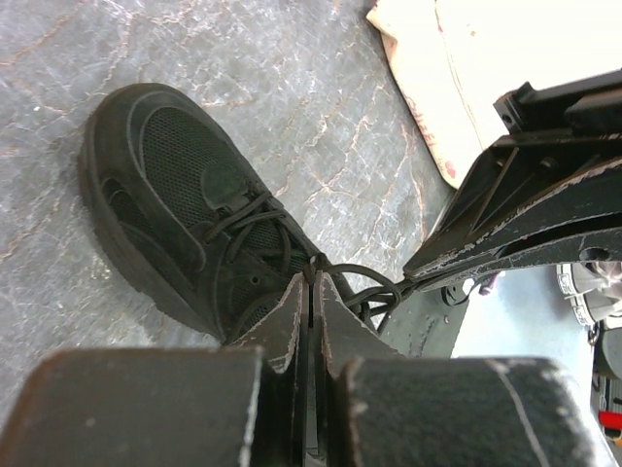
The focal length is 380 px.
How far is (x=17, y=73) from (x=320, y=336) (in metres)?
0.233

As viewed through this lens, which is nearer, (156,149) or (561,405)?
(561,405)

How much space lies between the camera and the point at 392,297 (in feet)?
0.640

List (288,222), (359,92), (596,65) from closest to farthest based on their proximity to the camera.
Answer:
(288,222) → (359,92) → (596,65)

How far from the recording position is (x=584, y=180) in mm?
133

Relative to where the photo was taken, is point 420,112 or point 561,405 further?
point 420,112

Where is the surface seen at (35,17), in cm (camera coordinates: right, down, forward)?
(-16.2, -12.5, 21.8)

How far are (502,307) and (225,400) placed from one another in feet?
2.028

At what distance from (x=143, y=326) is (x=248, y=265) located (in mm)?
94

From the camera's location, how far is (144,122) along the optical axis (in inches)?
7.46

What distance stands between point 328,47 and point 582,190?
1.060 feet

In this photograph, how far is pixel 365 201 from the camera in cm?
39.3

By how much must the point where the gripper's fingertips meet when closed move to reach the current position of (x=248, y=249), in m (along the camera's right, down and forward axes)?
(-0.033, -0.011, 0.042)

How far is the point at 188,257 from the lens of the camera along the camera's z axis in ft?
0.628

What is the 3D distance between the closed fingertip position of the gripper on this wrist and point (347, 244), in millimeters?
217

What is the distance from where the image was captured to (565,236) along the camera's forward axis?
0.496ft

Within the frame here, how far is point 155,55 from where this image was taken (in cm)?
26.4

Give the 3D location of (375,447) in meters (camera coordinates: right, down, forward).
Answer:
(0.005, 0.016, 0.029)

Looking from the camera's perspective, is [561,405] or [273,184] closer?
[561,405]

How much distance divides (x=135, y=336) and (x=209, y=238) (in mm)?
92

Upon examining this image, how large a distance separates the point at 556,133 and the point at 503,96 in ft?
0.113

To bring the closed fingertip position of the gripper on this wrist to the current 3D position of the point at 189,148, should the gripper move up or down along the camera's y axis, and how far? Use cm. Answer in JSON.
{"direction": "up", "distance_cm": 6.3}

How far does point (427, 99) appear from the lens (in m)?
0.465

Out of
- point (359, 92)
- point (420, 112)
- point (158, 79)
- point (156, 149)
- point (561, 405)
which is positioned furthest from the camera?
point (420, 112)

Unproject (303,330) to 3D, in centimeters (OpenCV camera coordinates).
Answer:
(-0.3, 2.3, 9.3)

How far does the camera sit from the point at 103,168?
19.2cm

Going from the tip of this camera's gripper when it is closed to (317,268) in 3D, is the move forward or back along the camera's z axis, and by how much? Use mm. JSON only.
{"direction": "forward", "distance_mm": 50}
